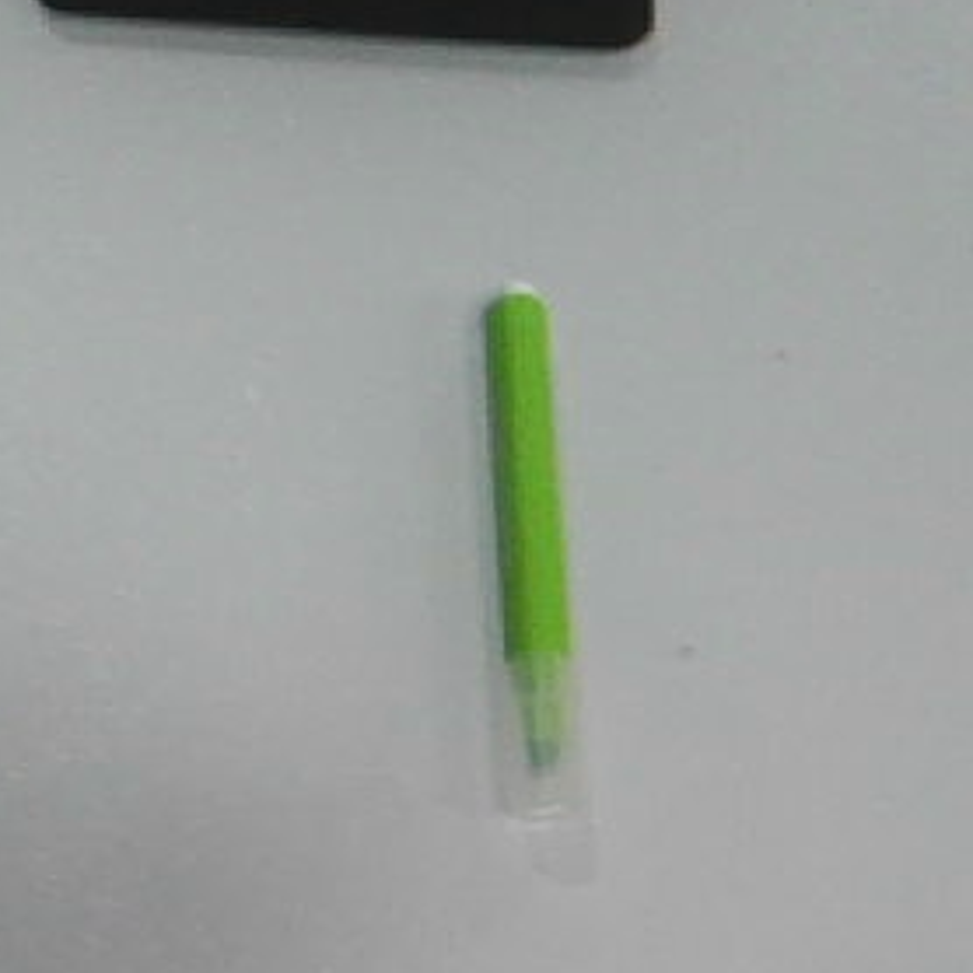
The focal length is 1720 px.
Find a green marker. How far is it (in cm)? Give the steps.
Pixel: (530, 516)
Endpoints: (520, 288), (545, 816)
Size in pixels = sqrt((545 - 520)^2 + (816 - 288)^2) = 529 px
Real size ≈ 12.6 cm
Depth = focal length * real size / size in pixels = 1720 * 12.6 / 529 = 41.0 cm
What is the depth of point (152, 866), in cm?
37.1
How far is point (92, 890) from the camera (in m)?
0.37
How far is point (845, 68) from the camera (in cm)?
45.7
